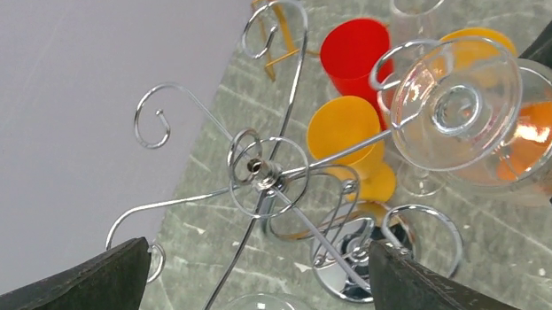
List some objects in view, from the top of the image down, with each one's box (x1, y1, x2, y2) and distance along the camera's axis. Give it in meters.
- red plastic cup: [320, 18, 393, 129]; 0.487 m
- clear glass cup: [377, 73, 445, 197]; 0.532 m
- orange plastic cup: [307, 96, 396, 203]; 0.461 m

